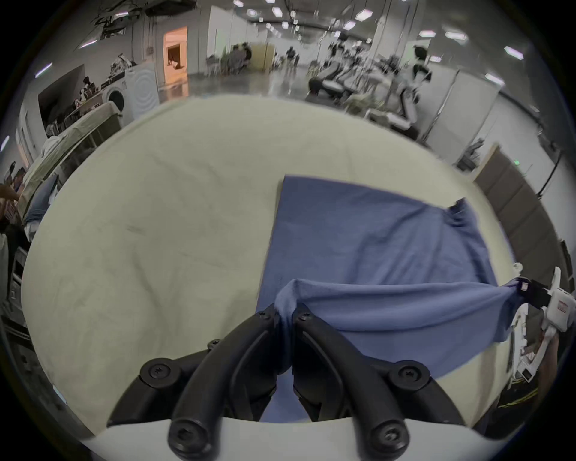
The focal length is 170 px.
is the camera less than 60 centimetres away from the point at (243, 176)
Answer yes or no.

Yes.

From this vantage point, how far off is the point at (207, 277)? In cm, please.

Looking through the camera, the point at (207, 277) is about 16 centimetres away.

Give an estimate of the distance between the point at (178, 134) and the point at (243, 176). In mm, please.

As the crow flies, the point at (178, 134) to the point at (243, 176) is 262 millimetres.

